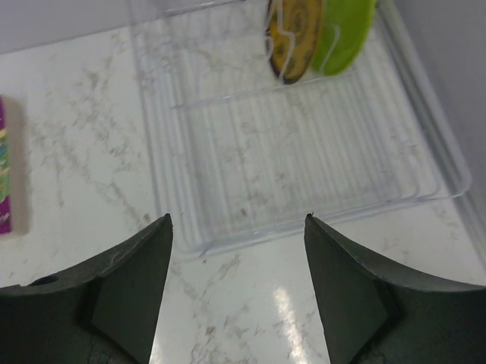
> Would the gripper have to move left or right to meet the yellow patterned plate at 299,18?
right
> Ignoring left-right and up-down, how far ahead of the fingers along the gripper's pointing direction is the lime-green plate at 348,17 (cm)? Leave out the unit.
30
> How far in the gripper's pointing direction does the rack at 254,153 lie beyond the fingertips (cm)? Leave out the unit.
22
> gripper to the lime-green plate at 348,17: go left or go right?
right
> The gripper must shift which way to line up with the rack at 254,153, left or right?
right
